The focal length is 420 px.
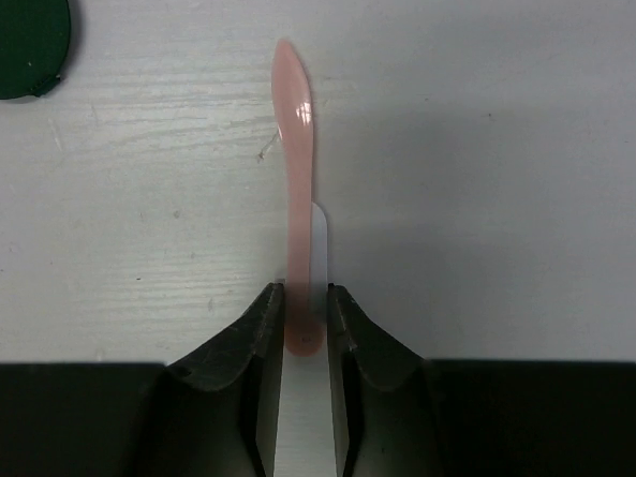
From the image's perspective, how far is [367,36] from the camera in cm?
13.2

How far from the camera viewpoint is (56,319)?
0.154 meters

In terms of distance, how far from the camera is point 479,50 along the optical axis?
133 mm

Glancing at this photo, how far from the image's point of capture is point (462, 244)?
0.146 metres

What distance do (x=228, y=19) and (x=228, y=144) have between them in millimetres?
39

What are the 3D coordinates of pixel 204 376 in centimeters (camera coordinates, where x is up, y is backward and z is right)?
(-2.3, -7.0, -1.9)

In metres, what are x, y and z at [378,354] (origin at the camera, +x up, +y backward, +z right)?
(-0.023, -0.084, 0.012)

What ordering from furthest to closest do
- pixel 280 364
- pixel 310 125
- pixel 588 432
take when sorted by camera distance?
pixel 310 125, pixel 280 364, pixel 588 432

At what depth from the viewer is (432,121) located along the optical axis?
13.8 cm

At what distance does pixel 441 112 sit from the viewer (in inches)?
5.40

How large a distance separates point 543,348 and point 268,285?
0.334 feet

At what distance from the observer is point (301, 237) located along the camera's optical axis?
0.479ft

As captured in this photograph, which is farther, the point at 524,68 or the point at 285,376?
the point at 285,376

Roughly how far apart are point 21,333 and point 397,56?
0.549 ft

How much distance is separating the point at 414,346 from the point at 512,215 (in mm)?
57

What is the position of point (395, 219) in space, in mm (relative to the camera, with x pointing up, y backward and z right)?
(7, -145, 26)

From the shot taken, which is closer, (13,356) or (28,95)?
(28,95)

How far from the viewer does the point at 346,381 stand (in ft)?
0.215

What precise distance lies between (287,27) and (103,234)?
0.309ft

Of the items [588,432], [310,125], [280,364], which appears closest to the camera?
[588,432]

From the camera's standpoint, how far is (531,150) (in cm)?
13.9

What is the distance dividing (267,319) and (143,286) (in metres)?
0.067
